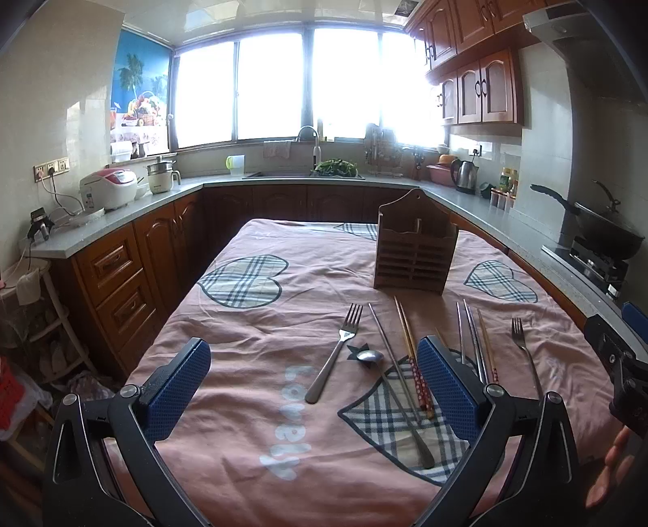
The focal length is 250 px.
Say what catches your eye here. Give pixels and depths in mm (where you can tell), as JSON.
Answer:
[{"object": "spoon", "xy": [389, 389], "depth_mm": 257}, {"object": "rice cooker", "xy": [109, 189], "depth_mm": 862}, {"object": "sink", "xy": [308, 172]}, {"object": "fork", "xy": [320, 381], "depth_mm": 272}, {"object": "slatted wooden utensil holder", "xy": [415, 253], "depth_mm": 414}, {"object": "pink cloth", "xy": [251, 405], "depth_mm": 236}]

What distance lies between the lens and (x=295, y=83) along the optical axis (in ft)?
5.881

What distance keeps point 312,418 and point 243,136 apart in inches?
92.12

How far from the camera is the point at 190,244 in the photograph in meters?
1.427

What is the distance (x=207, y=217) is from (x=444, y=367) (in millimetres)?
1743

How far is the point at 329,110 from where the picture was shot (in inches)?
74.40

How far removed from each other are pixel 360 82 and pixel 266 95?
2.794 ft

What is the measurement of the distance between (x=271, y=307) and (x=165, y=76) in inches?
101.74

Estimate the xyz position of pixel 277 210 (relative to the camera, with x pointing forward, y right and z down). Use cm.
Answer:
(156.6, -21.9, -35.4)

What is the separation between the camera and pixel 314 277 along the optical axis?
0.483 metres

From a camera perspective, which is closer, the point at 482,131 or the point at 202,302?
the point at 202,302

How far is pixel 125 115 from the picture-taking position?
125.3 cm

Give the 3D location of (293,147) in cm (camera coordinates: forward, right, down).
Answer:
(185.8, -14.9, -95.6)

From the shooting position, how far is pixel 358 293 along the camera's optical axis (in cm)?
43.7

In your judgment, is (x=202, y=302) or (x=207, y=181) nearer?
(x=202, y=302)

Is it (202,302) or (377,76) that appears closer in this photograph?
(202,302)

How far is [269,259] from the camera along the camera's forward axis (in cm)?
55.5

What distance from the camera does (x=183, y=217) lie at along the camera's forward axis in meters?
1.322
